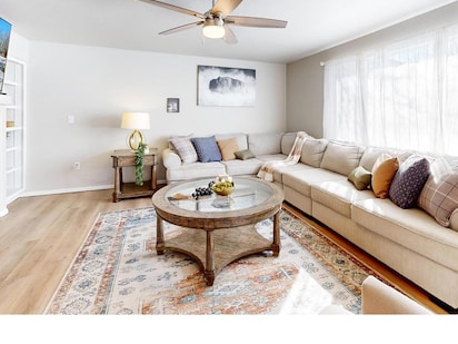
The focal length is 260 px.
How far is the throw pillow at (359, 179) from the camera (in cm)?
266.6
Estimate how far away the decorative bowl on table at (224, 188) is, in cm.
236.3
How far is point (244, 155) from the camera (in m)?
4.492
